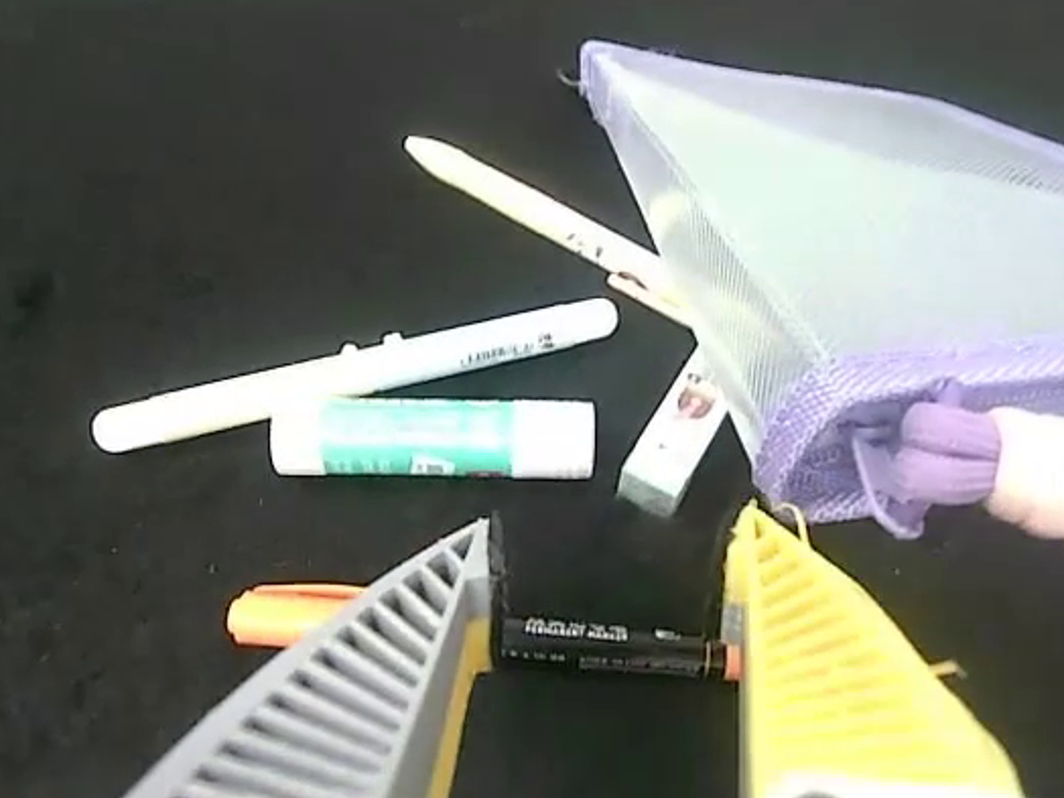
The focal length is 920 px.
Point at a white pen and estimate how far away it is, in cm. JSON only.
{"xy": [238, 401], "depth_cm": 25.9}
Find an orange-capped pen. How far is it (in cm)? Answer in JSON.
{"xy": [269, 614], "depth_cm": 22.2}
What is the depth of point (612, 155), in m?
0.338
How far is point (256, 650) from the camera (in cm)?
22.8
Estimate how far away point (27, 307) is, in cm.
28.7
